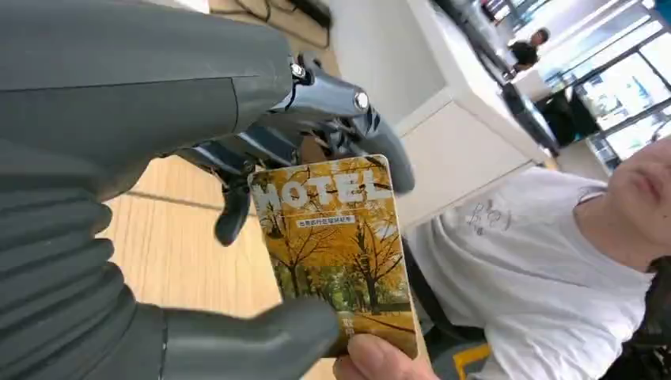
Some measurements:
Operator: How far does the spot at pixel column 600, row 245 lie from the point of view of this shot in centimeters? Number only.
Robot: 44.2
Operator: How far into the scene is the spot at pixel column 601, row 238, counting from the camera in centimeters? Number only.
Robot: 44.1
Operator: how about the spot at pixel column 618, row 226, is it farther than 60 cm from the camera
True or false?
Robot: false
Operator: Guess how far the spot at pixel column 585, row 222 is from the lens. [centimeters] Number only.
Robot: 45.9
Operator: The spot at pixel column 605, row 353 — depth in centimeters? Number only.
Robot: 40.8
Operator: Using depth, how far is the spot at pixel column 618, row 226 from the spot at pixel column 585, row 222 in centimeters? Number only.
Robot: 3.7
